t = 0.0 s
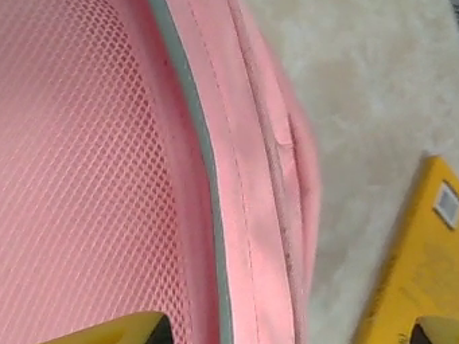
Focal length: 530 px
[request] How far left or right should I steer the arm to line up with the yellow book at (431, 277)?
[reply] 12.0 centimeters to the right
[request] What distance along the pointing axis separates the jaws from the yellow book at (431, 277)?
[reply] about 28.9 centimeters
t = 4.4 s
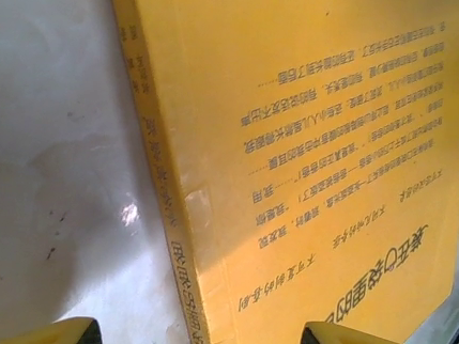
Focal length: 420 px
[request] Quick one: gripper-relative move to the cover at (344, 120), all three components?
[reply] 4.5 centimeters to the right; 3.3 centimeters up; 5.8 centimeters forward
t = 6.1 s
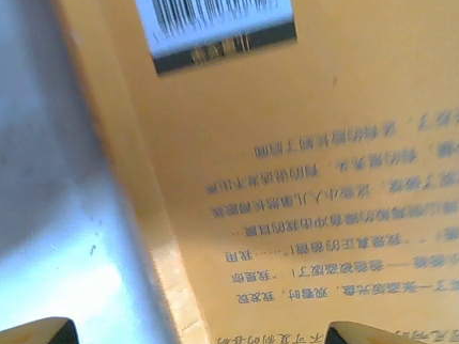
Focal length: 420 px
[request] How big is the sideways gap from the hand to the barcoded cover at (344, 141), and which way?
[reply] 3.4 centimeters to the right
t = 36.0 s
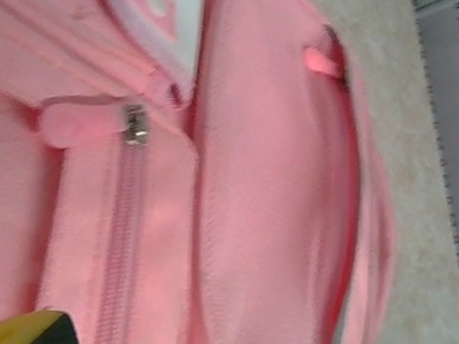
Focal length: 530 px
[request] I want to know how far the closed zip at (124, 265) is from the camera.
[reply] about 17.8 centimeters
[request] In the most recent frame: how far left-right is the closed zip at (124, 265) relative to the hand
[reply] 5.6 centimeters to the left
